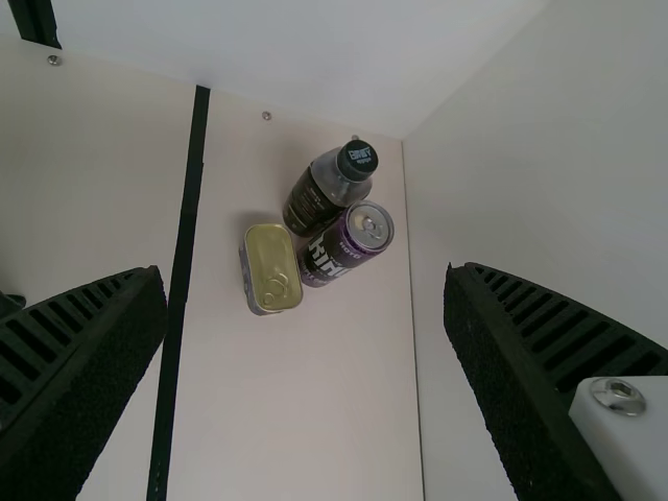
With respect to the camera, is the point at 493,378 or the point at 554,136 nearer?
the point at 493,378

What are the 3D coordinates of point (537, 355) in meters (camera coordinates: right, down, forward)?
(0.038, 0.020, 0.076)

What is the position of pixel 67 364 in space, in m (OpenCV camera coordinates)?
(-0.048, 0.021, 0.074)

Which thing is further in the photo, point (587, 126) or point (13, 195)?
point (13, 195)

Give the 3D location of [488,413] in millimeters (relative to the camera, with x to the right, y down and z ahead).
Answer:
(32, 34, 85)

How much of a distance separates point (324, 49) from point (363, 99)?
0.105m

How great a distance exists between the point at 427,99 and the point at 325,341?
366 millimetres

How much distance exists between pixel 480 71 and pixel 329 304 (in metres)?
0.354

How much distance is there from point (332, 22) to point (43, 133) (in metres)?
0.345

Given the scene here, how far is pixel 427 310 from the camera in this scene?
554mm

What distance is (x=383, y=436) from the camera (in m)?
0.504

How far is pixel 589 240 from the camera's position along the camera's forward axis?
0.355 m

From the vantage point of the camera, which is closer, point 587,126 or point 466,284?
point 466,284

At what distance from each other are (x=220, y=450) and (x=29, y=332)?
39.9 cm

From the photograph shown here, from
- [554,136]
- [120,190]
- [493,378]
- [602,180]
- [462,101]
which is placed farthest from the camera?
[462,101]

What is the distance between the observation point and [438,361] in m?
0.519

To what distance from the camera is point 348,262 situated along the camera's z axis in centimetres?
42.9

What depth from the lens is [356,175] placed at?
1.352 feet

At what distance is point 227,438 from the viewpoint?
1.411 feet

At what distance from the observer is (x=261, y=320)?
1.592 ft

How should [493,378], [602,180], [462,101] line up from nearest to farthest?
[493,378] → [602,180] → [462,101]

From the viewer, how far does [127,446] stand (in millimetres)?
391

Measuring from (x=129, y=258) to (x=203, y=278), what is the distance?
8.0 cm
